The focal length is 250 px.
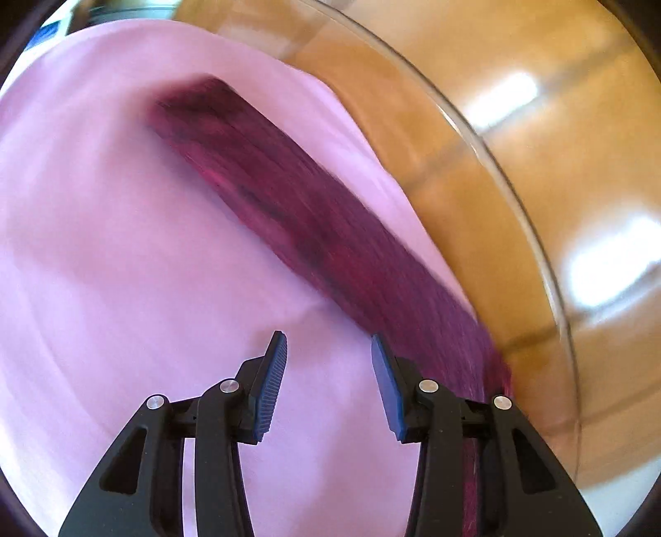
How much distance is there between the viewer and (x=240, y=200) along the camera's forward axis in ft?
0.540

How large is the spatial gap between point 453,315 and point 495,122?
1.130 ft

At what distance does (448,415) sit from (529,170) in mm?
460

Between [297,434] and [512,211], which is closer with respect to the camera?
[297,434]

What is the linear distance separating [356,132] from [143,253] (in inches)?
15.11

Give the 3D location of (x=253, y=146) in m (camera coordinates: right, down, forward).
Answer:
(-0.063, -0.109, 0.189)

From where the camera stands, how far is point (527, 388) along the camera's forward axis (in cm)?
45.3

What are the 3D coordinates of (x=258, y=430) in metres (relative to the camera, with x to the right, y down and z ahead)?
(-0.021, 0.047, 0.065)

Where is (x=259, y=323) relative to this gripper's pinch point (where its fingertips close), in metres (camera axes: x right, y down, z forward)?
(-0.043, -0.005, 0.023)

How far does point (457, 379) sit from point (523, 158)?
381mm

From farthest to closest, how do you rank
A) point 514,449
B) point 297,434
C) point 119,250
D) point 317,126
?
point 317,126, point 297,434, point 119,250, point 514,449

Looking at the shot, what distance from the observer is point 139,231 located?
0.398ft

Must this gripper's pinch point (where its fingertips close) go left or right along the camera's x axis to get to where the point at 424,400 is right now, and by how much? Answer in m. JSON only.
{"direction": "right", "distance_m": 0.031}

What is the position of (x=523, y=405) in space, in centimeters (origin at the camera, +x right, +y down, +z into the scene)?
(52.7, 35.1, 47.0)

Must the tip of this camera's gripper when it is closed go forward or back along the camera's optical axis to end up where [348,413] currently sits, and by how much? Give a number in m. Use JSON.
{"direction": "forward", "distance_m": 0.034}

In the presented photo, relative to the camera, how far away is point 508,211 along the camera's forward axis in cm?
36.6

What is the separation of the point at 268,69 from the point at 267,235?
1.089ft

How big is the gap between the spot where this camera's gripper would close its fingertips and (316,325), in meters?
0.049

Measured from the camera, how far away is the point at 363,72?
0.386m

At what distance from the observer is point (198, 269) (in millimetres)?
140

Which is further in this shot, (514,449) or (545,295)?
(545,295)

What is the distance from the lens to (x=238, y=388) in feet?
0.241

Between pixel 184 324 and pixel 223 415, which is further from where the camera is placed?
pixel 184 324

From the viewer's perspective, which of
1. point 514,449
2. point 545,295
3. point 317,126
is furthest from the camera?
point 545,295

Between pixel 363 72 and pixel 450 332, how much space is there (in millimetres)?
489

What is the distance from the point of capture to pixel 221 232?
0.159 m

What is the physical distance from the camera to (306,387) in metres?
0.155
